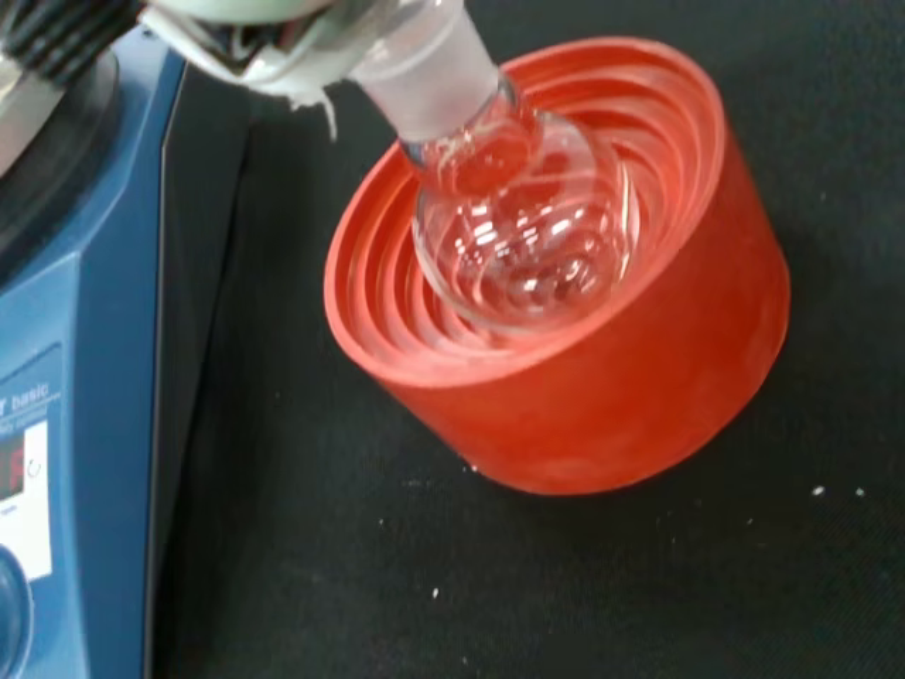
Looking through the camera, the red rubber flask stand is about 16cm away.
